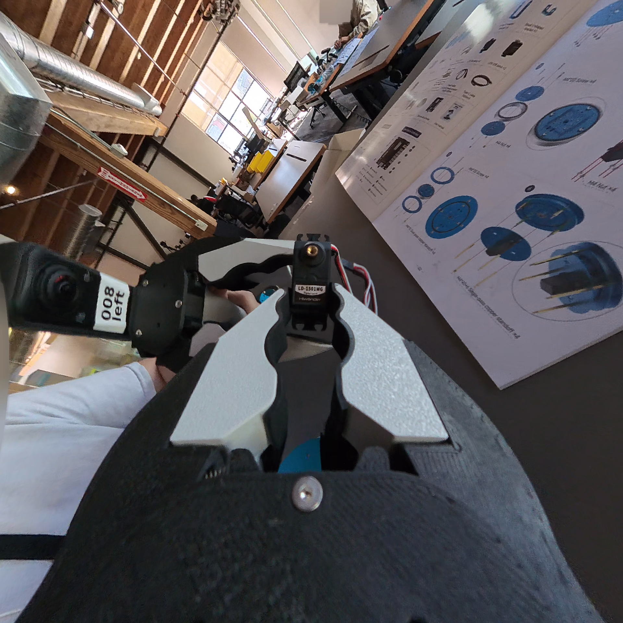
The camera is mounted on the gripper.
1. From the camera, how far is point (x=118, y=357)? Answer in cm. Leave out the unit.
284.1
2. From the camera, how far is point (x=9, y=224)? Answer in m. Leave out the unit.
3.809
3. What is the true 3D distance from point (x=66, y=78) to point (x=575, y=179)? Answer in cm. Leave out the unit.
435.3
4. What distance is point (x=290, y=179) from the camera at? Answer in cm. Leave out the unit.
231.6
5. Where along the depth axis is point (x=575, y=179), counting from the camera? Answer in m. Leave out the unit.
0.152
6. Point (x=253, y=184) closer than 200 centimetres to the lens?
No.
